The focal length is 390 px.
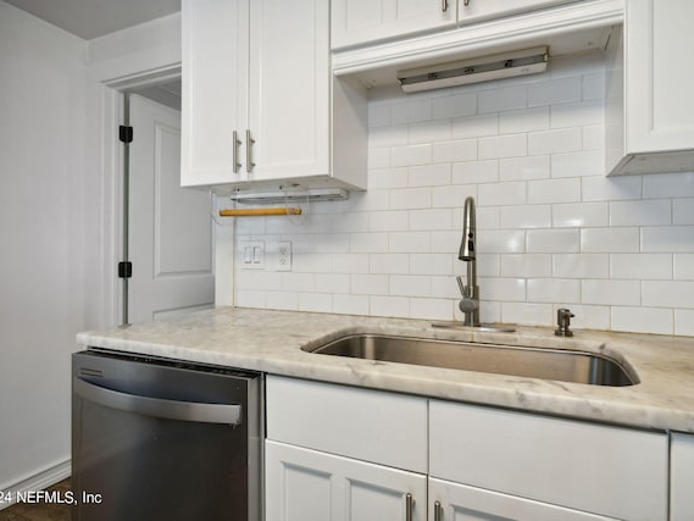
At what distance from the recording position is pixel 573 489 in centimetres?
70

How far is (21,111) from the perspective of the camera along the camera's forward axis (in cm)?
202

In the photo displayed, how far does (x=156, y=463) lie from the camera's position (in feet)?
3.53

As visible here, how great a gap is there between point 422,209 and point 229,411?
3.24ft

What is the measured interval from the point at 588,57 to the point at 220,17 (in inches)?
52.5

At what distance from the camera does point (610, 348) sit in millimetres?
1074

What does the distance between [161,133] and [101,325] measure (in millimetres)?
1279

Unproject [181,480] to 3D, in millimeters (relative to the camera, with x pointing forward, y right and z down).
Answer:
(1037, -434, 577)

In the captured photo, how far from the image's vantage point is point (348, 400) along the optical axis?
889 mm

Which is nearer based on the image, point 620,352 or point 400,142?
point 620,352

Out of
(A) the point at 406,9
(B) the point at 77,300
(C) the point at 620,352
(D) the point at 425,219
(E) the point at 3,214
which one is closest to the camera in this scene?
(C) the point at 620,352

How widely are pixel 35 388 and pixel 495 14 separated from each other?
2.67 meters

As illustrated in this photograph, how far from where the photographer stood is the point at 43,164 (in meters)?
2.11

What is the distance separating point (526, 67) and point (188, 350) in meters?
1.35

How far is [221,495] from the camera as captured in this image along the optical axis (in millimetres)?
983

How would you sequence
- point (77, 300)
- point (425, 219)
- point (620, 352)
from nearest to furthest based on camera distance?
point (620, 352), point (425, 219), point (77, 300)

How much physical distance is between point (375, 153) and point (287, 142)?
1.28 ft

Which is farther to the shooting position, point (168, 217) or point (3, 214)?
point (168, 217)

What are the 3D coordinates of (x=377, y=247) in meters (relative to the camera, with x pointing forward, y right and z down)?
(1.60, 0.13, -0.06)

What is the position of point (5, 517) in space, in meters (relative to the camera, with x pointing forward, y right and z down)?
(1.86, -1.59, 1.20)

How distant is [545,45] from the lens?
1.19 metres

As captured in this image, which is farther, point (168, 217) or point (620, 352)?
point (168, 217)

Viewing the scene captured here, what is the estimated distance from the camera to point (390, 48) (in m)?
1.28
